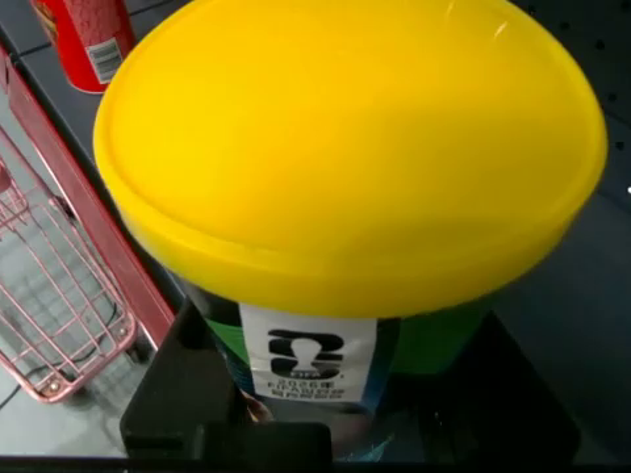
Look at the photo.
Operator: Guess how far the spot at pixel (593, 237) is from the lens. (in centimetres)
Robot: 30.7 centimetres.
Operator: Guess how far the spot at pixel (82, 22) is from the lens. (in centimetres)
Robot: 30.1 centimetres.
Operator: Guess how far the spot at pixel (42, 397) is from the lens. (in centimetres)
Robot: 98.6 centimetres.
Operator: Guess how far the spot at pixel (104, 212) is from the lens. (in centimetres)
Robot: 29.3 centimetres.
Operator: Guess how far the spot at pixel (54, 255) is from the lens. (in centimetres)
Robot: 122.9 centimetres.
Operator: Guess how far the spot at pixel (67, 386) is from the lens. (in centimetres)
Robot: 101.1 centimetres.
